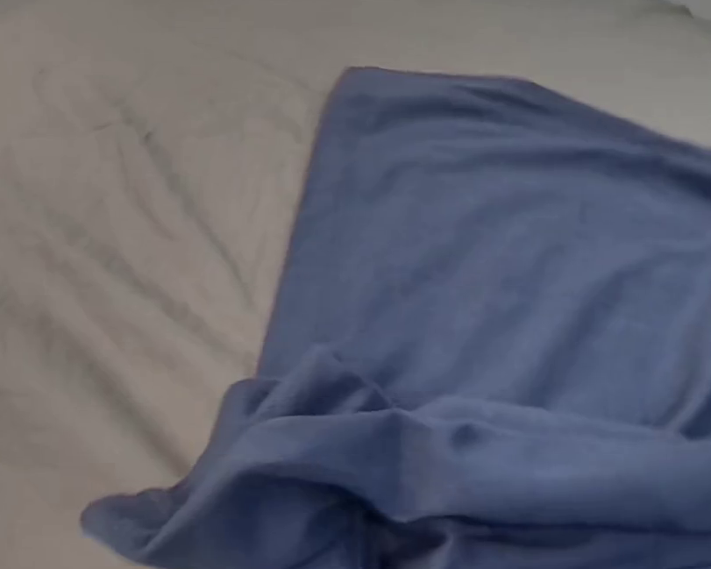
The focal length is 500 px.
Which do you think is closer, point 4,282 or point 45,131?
point 4,282

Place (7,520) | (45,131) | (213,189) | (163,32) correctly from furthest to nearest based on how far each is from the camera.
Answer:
(163,32)
(45,131)
(213,189)
(7,520)

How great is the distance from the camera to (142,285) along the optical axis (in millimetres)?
173

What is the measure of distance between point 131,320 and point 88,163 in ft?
0.390

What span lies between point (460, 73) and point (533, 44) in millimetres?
129

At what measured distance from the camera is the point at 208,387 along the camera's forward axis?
144 millimetres

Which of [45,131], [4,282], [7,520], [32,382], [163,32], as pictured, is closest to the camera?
[7,520]

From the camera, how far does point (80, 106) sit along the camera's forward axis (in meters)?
0.279

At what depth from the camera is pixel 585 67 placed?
371 mm

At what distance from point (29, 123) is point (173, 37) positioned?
14.4cm

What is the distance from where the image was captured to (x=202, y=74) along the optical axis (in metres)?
0.304

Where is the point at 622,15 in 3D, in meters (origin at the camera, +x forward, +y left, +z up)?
(0.576, -0.357, 0.391)

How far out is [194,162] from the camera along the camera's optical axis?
0.750 ft

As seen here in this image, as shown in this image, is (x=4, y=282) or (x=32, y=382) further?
(x=4, y=282)

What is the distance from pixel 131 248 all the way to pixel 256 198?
0.056m

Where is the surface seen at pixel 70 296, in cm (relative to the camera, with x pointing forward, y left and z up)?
(16.8, 10.6, 0.0)

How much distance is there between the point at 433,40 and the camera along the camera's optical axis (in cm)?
36.6

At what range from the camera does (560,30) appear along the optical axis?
1.466ft

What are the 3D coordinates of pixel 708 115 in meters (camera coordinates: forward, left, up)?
(0.353, -0.299, 0.164)

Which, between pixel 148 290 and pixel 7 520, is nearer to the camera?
pixel 7 520

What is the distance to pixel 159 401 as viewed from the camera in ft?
0.460

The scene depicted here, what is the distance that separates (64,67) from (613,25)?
575 millimetres

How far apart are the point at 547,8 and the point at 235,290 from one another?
54.5 cm
